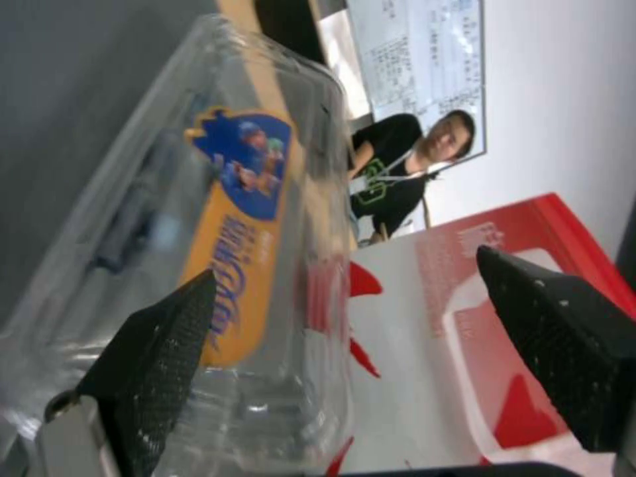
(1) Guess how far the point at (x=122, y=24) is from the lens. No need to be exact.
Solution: approximately 20cm
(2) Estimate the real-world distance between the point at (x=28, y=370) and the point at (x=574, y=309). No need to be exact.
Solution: approximately 17cm
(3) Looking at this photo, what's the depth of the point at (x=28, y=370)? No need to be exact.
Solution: approximately 11cm
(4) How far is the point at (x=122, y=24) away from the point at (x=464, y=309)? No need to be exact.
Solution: approximately 30cm
